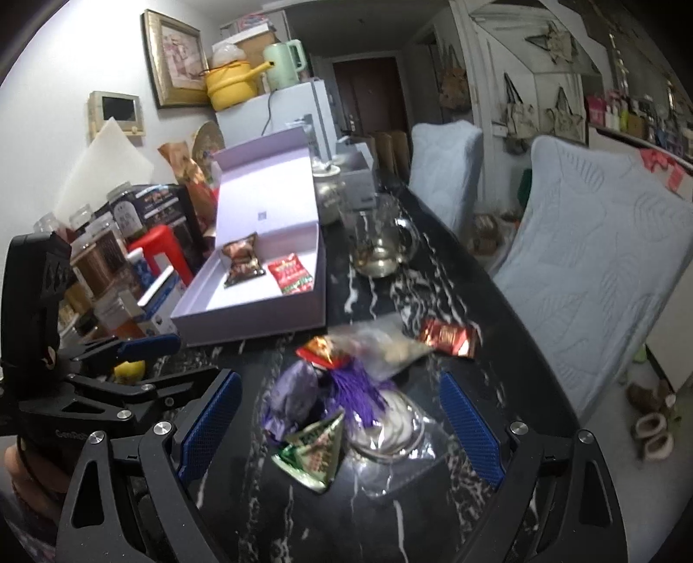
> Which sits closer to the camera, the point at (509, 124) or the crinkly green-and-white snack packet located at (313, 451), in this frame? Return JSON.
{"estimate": "crinkly green-and-white snack packet located at (313, 451)"}
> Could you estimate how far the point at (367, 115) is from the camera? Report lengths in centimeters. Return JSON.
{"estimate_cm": 320.8}
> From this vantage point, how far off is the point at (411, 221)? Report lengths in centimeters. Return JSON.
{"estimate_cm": 55.1}
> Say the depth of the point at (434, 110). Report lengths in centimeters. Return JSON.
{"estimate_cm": 250.5}
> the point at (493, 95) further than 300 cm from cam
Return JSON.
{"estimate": false}
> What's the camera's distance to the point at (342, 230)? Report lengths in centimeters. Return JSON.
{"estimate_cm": 57.5}
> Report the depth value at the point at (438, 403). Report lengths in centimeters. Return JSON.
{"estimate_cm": 22.3}
